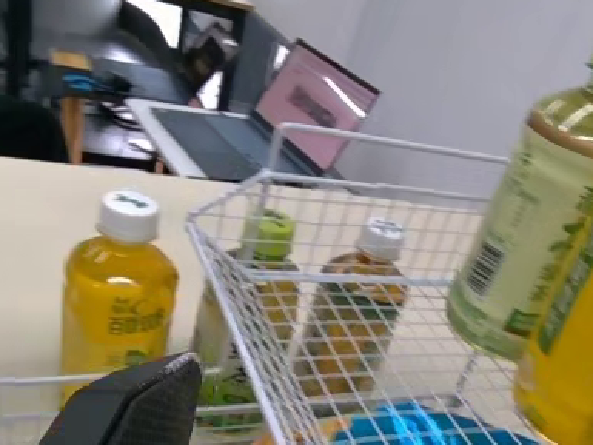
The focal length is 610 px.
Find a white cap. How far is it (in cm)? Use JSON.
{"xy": [130, 213], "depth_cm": 30.2}
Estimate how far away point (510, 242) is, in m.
0.270
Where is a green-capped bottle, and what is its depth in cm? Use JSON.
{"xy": [578, 134], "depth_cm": 24.4}
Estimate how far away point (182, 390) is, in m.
0.092
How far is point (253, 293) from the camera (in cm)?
28.1
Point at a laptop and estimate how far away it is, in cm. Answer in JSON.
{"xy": [194, 136], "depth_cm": 114.3}
